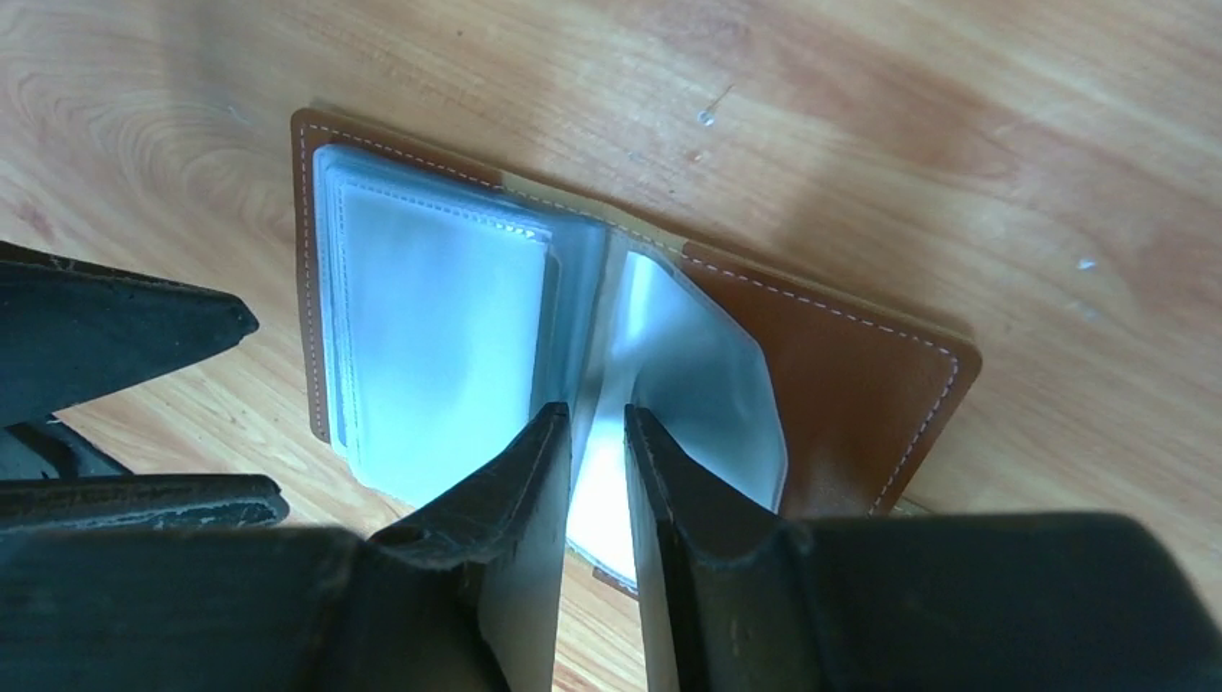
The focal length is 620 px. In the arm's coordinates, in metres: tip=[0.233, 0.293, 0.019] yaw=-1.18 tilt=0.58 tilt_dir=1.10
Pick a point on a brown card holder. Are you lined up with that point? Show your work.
Brown card holder: at (872, 368)
Where the gripper would land: (580, 417)
Error right in the image ≈ 0.062 m
Error up in the image ≈ 0.023 m
Image right, in the arm's axes = (cos(yaw), sin(yaw)) = (cos(-1.18), sin(-1.18)) = (0.381, -0.925)
Image up, in the arm's axes = (-sin(yaw), cos(yaw)) = (0.925, 0.381)
Move = error right * image right + error up * image up = 0.062 * (0.381, -0.925) + 0.023 * (0.925, 0.381) = (0.045, -0.049) m
Goal = tip + move = (0.233, 0.293) + (0.045, -0.049) = (0.278, 0.244) m
Distance to move = sqrt(0.045^2 + (-0.049)^2) = 0.067 m
Lined up (within 0.02 m)? 0.067 >= 0.02, so no
